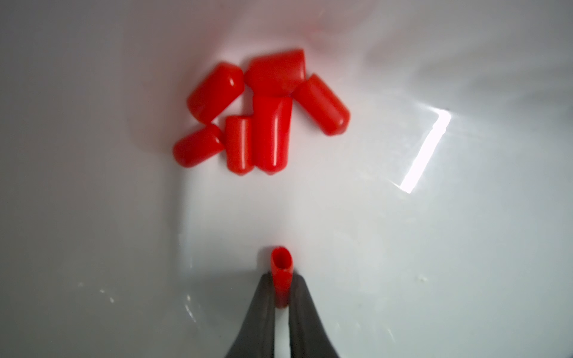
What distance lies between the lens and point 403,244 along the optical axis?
82 mm

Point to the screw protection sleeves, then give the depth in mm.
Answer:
(270, 133), 67 mm

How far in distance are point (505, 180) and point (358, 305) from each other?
7.5 centimetres

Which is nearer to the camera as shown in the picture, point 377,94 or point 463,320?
point 377,94

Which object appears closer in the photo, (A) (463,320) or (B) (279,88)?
(B) (279,88)

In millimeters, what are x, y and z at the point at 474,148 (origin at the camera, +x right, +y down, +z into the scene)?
(64, -8, 68)

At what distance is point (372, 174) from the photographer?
73mm

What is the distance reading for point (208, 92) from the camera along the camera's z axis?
0.220ft

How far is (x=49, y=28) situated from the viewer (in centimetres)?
6.7

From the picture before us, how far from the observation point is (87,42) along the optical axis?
6.7cm

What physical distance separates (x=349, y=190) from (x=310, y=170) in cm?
1.7

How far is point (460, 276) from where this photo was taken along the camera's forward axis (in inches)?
3.33

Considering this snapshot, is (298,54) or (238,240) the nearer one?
(298,54)

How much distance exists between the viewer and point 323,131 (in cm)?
6.8

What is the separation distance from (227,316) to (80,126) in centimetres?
10.3

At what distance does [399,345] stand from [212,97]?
138 mm

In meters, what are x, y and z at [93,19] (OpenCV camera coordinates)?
(-0.062, -0.048, 0.065)

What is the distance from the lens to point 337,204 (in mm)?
79
